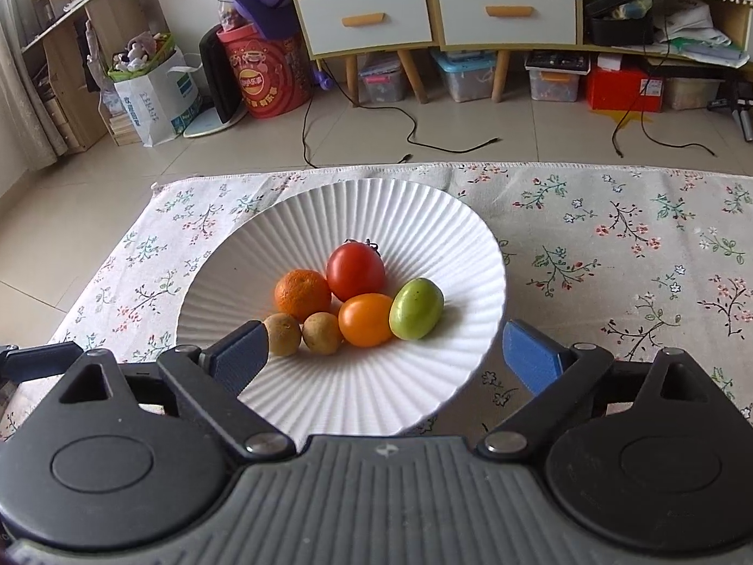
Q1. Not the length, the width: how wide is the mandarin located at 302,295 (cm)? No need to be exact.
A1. 4

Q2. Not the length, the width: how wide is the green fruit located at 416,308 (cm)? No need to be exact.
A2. 3

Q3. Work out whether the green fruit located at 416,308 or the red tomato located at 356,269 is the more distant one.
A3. red tomato

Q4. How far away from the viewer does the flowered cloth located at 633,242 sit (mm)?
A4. 267

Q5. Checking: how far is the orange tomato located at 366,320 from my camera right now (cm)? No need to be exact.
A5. 23

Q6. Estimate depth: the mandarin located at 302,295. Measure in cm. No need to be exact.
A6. 25

